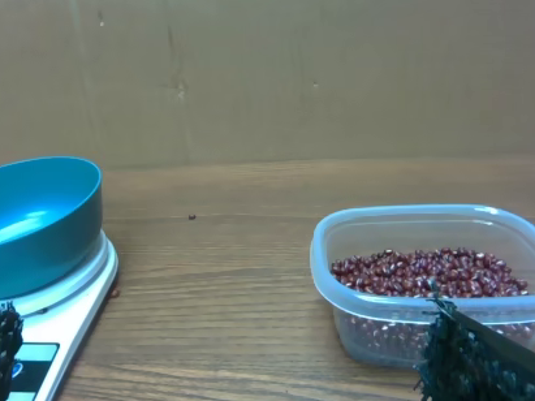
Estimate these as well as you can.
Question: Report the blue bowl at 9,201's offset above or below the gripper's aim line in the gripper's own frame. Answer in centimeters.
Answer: Down 13.7 centimeters.

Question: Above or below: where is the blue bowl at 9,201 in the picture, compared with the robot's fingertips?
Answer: Above.

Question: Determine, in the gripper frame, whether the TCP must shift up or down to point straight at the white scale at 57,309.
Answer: Down.

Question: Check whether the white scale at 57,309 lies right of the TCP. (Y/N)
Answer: N.

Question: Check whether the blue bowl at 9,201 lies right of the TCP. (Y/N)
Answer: N.

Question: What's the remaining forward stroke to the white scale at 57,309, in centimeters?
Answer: About 19.8 centimeters.

